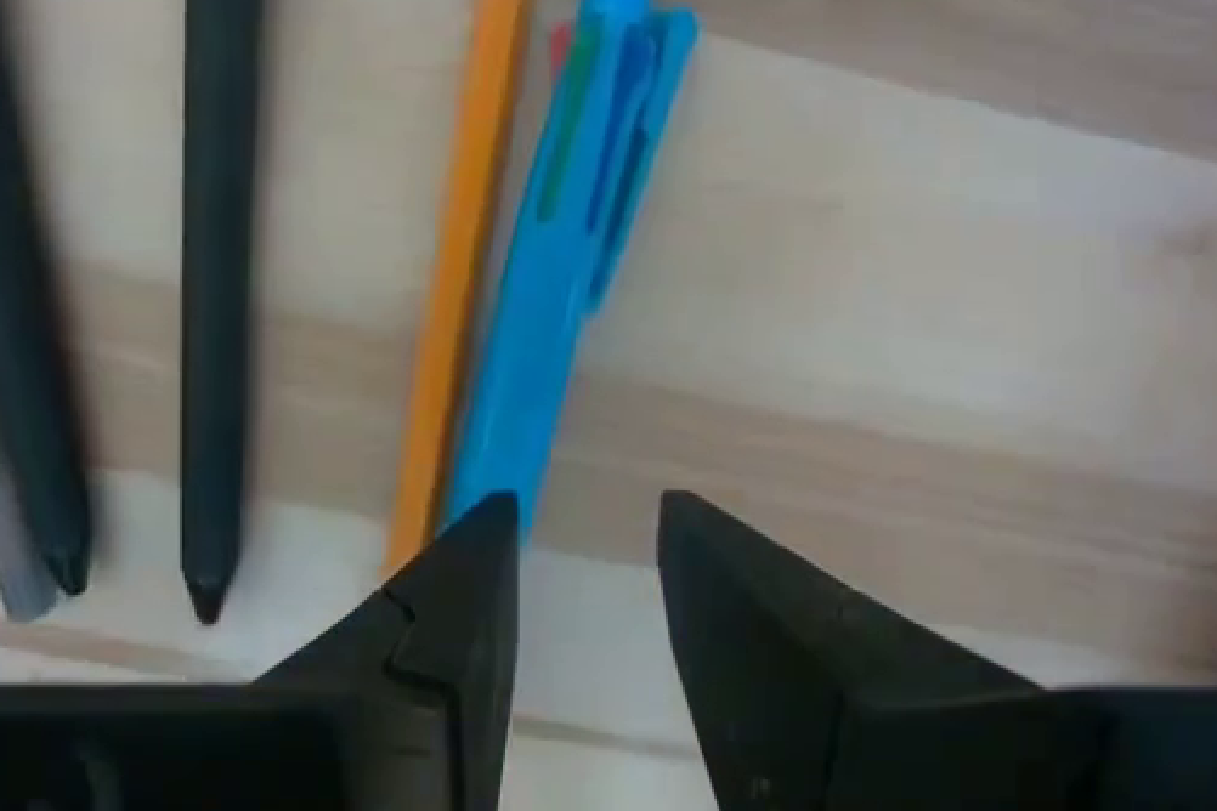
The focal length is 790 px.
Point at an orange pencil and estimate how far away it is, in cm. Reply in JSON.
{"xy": [477, 178], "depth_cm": 11.6}
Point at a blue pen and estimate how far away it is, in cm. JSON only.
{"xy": [635, 42], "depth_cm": 10.9}
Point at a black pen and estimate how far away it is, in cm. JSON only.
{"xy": [229, 142], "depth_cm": 11.4}
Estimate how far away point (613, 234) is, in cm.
12.0
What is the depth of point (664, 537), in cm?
10.3
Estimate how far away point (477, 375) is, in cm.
13.1
